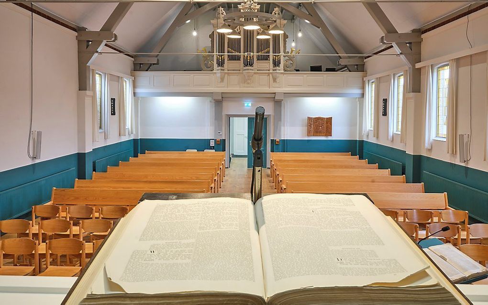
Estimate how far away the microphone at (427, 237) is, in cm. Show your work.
Edge pixels: (417, 242), (449, 227)
True size parallel to the image plane ≈ 25.1 cm
Apparent size = √((449 − 417)² + (242 − 227)²) = 35 px
Focal length ≈ 440 px
Depth = focal length × true size ÷ apparent size = 440 × 25.1 ÷ 35 = 315.5 cm
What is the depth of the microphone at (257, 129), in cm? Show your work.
Edge pixels: (260, 106), (254, 152)
True size parallel to the image plane ≈ 23.3 cm
Apparent size = √((260 − 254)² + (152 − 106)²) = 46 px
Depth = focal length × true size ÷ apparent size = 440 × 23.3 ÷ 46 = 222.9 cm
